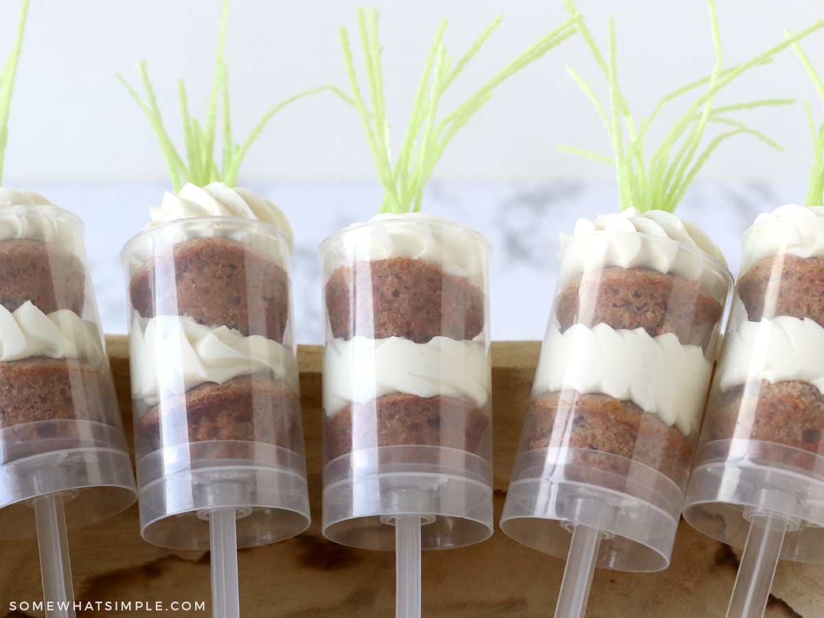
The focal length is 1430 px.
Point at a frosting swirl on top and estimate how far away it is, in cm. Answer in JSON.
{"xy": [409, 244], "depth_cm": 41.2}
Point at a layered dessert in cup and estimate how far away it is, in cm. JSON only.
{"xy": [619, 388], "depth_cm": 40.0}
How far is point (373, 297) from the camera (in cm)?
40.9
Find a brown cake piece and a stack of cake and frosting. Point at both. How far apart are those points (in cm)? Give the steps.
Brown cake piece: pixel (640, 304), depth: about 40.6 cm
Stack of cake and frosting: pixel (213, 326), depth: about 40.6 cm
Difference across the image: about 12.2 cm
Depth difference = 40.6 - 40.6 = 0.0 cm
Total distance = sqrt(difference across the image^2 + depth difference^2) = sqrt(12.2^2 + 0.0^2) = 12.2 cm
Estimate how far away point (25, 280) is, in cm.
41.0
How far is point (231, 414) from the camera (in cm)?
40.3
